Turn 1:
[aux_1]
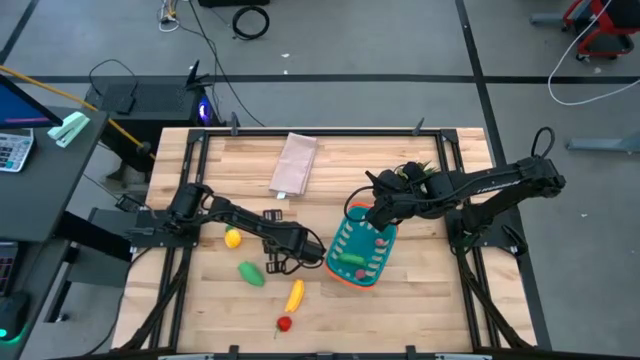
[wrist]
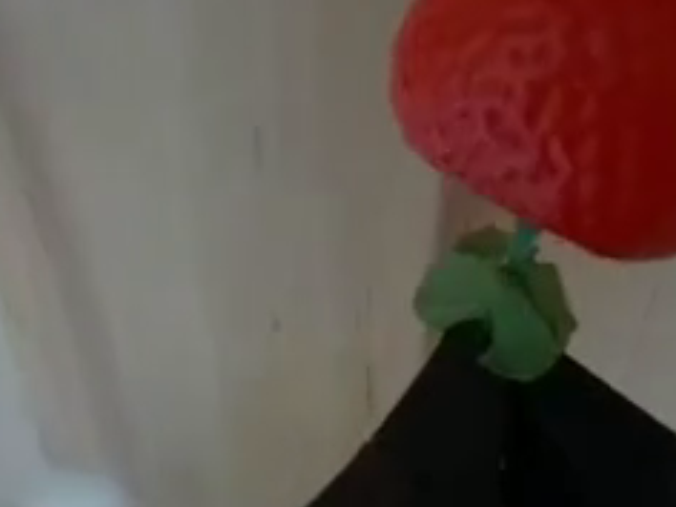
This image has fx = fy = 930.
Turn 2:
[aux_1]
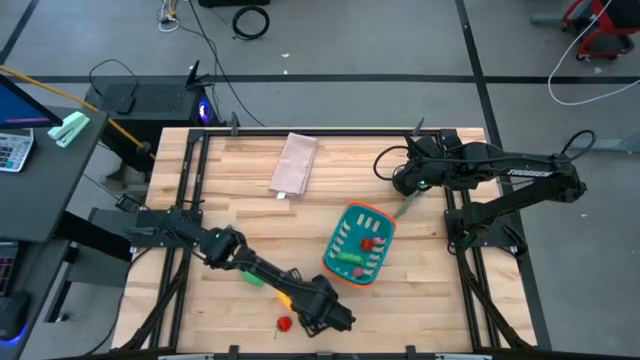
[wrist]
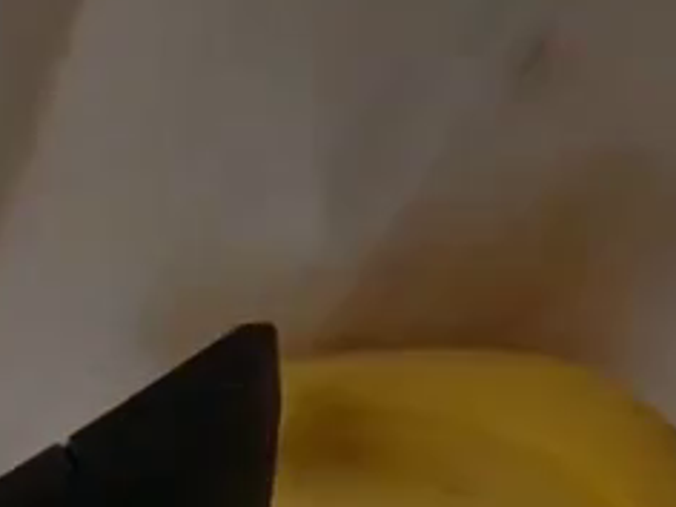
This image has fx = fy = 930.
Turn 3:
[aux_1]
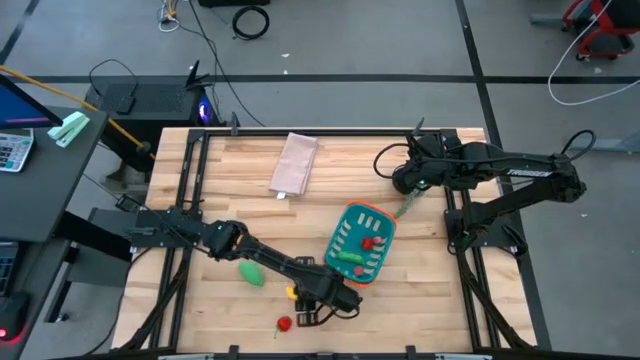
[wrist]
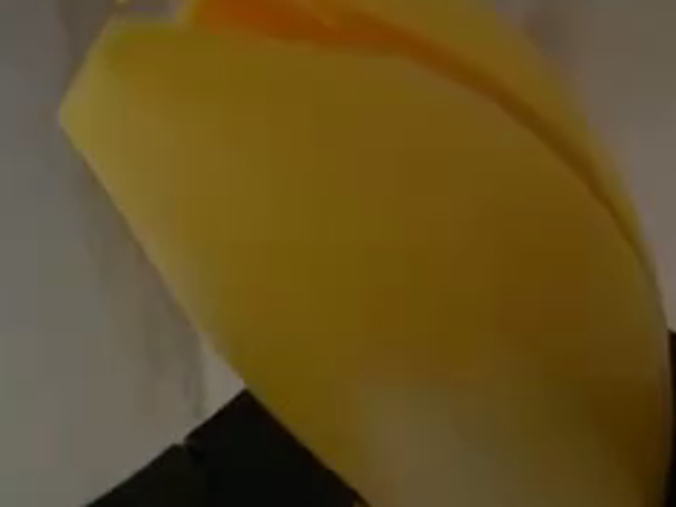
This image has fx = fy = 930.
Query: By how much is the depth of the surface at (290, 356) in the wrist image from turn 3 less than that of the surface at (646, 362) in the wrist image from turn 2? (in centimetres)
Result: 5.2 cm
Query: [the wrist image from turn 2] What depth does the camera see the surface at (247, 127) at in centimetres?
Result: about 11.7 cm
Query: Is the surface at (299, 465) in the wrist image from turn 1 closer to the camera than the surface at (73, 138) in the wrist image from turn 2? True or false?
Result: false
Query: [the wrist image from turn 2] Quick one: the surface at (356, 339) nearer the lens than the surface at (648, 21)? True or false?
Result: false
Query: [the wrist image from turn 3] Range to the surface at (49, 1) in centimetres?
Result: about 11.9 cm
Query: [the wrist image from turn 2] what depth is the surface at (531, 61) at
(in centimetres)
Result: about 10.5 cm
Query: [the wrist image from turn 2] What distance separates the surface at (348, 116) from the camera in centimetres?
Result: about 11.3 cm
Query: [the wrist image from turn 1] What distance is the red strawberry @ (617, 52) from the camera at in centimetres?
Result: about 7.6 cm
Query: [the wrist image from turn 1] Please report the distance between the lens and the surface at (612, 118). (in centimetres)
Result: about 7.7 cm
